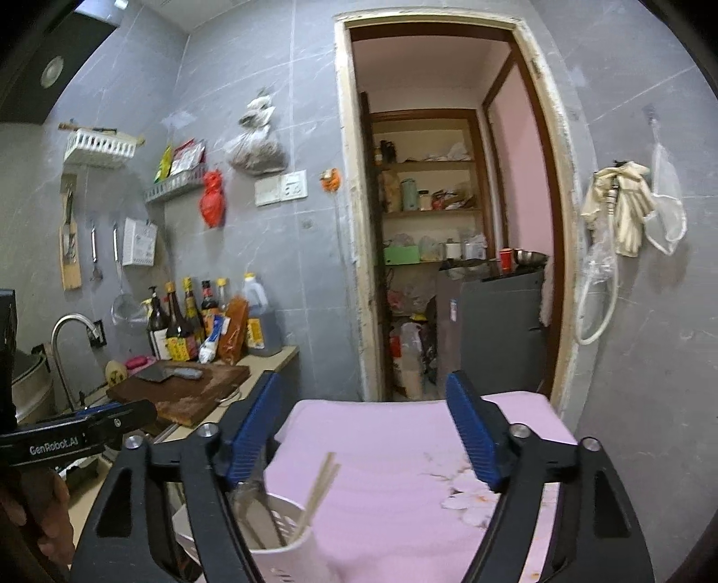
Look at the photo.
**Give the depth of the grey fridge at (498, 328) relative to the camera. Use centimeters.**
112.9 centimeters.

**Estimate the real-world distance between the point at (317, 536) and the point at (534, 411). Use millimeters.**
About 409 millimeters.

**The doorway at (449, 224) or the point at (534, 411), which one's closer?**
That's the point at (534, 411).

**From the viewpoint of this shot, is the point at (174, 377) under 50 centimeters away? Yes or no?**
No

